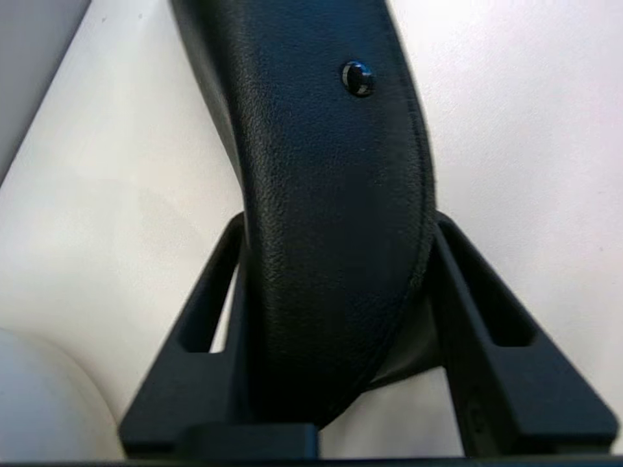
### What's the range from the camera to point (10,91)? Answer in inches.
6.2 in

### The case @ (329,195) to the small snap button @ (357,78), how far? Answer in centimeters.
2.6 cm

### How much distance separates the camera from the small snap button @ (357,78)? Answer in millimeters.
90 mm

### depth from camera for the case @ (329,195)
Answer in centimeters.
8.9 cm

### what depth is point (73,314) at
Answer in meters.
0.152 m

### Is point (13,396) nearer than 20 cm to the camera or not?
Yep

